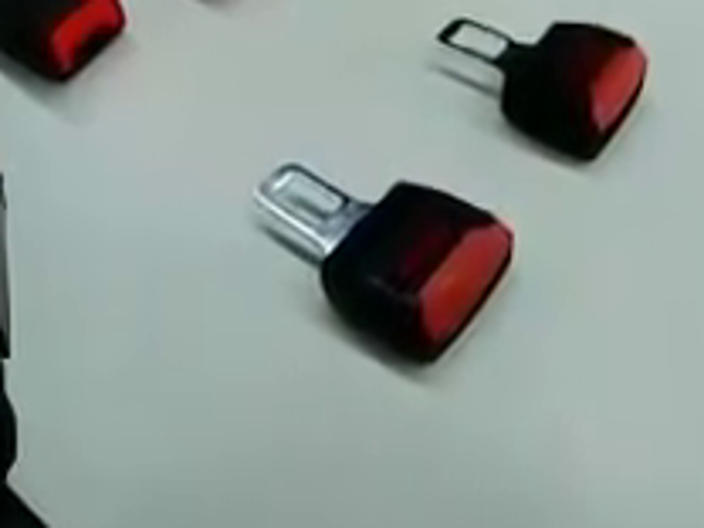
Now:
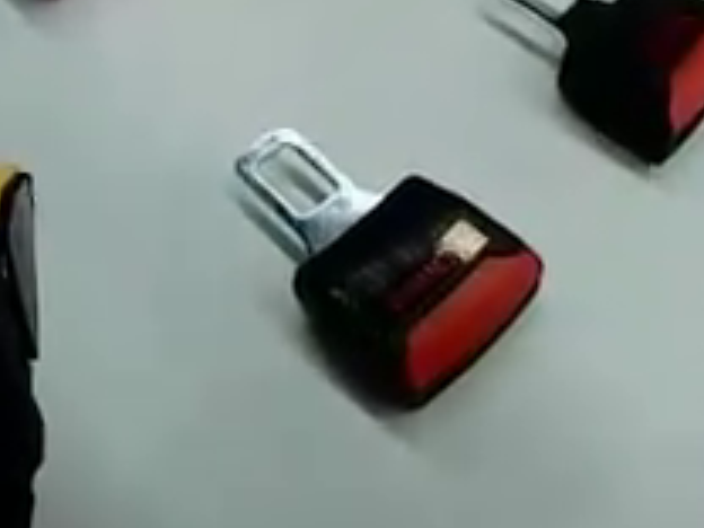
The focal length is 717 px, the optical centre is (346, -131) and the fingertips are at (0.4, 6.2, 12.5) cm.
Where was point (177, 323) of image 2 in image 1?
[222, 325]
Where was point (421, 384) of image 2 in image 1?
[436, 334]
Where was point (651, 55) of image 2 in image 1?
[572, 79]
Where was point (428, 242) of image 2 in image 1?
[420, 228]
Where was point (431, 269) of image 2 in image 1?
[427, 247]
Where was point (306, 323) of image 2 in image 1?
[330, 307]
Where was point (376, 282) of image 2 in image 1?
[385, 263]
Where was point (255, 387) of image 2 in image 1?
[296, 365]
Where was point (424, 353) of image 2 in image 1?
[435, 308]
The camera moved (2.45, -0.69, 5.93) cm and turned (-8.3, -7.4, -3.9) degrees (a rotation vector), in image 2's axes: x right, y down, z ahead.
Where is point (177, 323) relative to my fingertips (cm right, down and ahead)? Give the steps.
In image 1: (222, 325)
Lens distortion: significant, but it mostly cancels in the depth
With the camera's turn undone = (222, 325) rotated by (8.3, 7.4, 3.9) degrees = (297, 180)
Disparity in y = 180 - 323 = -143 px
Pixels from centre = 180 - (-131) = 311 px
Depth = (focal length * move down - pixels from centre * move ahead) / disparity = (717 * (-0.69) - 311 * 5.93) / (-143) = (-494.73 - 1844.23) / (-143) = -2338.96 / (-143) = 16.4 cm
Right of the camera ~ -4.6 cm
Down from the camera ~ 12.5 cm
Offset = (right, down, depth) - fingertips = (-4.6, 12.5, 16.4) - (0.4, 6.2, 12.5) = (-5.0, 6.3, 3.9) cm
If I closed now, would that point be between the fingertips? no
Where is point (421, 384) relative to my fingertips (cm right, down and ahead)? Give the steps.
In image 1: (436, 334)
Lens distortion: too large to triangulate
Estimated depth ~ 13.7 cm
Right of the camera ~ 1.8 cm
Down from the camera ~ 12.2 cm
Offset = (right, down, depth) - fingertips = (1.8, 12.2, 13.7) - (0.4, 6.2, 12.5) = (1.4, 6.0, 1.2) cm
If I closed now, would that point be between the fingertips? no
